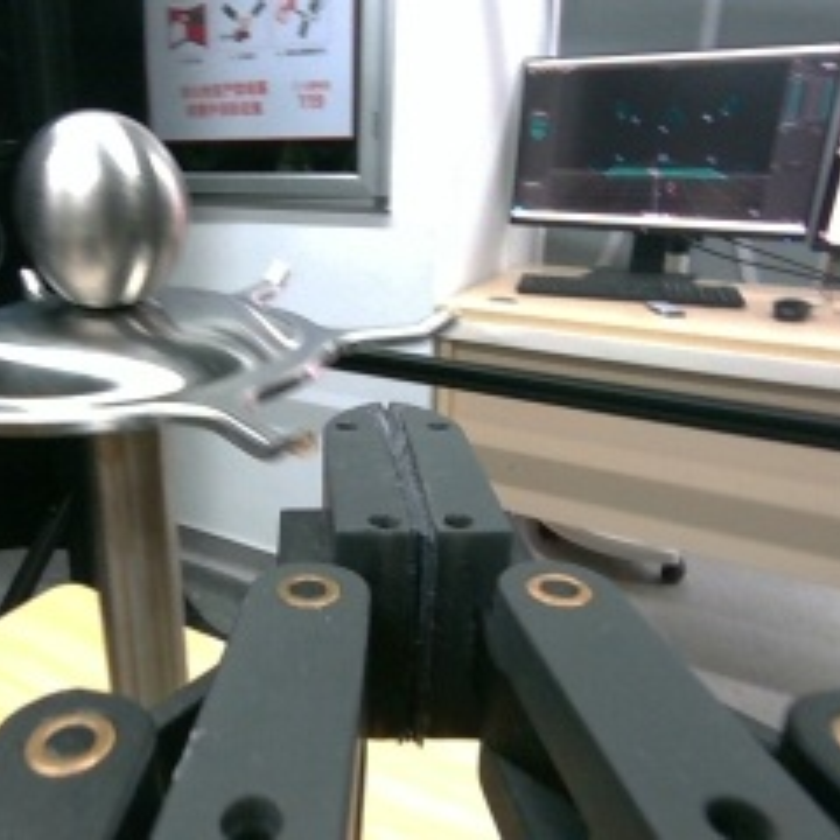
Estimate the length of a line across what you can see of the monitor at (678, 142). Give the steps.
Physical size ≈ 36.3 cm
Edge pixels: (674, 55), (684, 240)
Size in the image = √((684 − 674)² + (240 − 55)²) = 185 px
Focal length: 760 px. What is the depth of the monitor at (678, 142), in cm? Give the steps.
Distance from the camera = focal length × physical size / size in the image = 760 × 36.3 / 185 = 149.1 cm
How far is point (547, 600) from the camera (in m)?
0.070
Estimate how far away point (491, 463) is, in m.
1.563
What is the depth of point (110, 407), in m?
0.124
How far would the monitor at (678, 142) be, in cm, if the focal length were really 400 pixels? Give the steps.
Distance from the camera = focal length × physical size / size in the image = 400 × 36.3 / 185 = 78.5 cm
